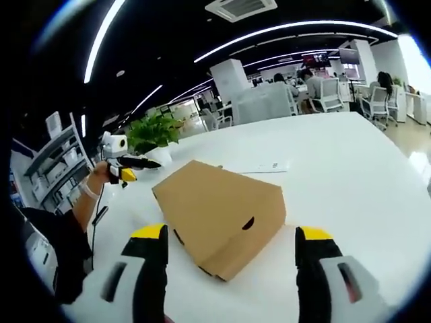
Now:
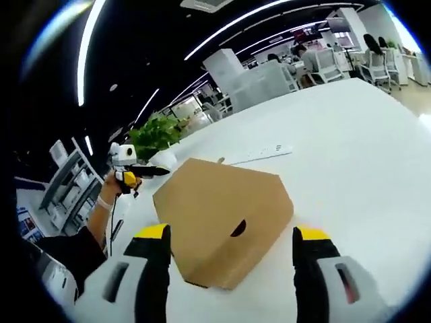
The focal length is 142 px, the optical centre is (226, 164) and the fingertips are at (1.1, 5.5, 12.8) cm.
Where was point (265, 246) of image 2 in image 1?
[260, 247]
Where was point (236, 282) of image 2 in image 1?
[230, 276]
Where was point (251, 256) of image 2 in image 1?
[249, 253]
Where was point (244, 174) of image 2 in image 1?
[248, 182]
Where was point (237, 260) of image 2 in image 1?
[236, 255]
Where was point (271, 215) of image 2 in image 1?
[270, 219]
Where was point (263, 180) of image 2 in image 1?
[266, 189]
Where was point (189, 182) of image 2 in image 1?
[195, 182]
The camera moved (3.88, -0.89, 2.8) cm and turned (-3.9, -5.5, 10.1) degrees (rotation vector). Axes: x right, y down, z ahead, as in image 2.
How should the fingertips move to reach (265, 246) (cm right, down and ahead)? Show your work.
Match in image 1: (260, 247)
Lens distortion: too large to triangulate
Estimated depth ≈ 16.2 cm
Right of the camera ≈ 5.3 cm
Down from the camera ≈ 11.1 cm
Offset = (right, down, depth) - fingertips = (5.3, 11.1, 16.2) - (1.1, 5.5, 12.8) = (4.2, 5.6, 3.4) cm
Between the fingers? no
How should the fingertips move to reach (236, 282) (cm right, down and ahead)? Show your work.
Match in image 1: (230, 276)
Lens distortion: too large to triangulate
Estimated depth ≈ 14.3 cm
Right of the camera ≈ 1.3 cm
Down from the camera ≈ 16.3 cm
Offset = (right, down, depth) - fingertips = (1.3, 16.3, 14.3) - (1.1, 5.5, 12.8) = (0.2, 10.8, 1.5) cm
Between the fingers? no
